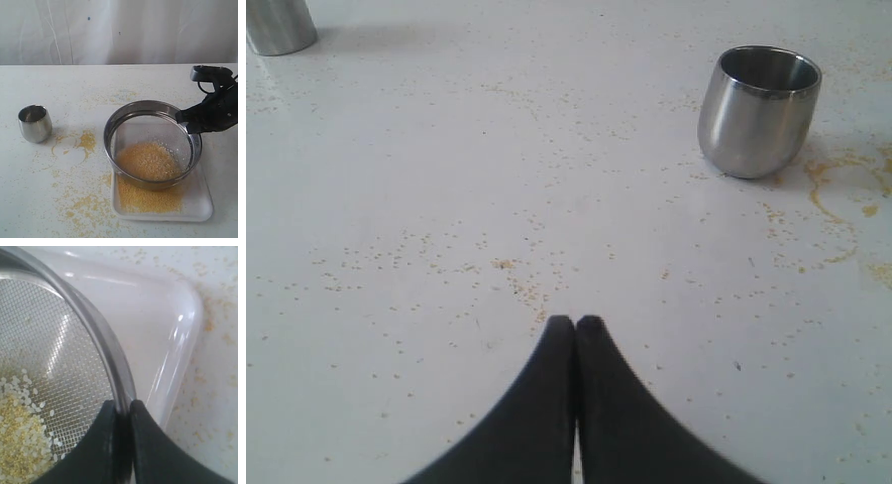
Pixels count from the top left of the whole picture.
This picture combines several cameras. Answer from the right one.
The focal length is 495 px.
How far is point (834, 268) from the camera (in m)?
0.30
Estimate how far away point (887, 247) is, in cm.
31.3
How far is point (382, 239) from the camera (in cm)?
31.8
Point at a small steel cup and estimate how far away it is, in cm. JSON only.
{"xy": [759, 113], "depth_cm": 32.5}
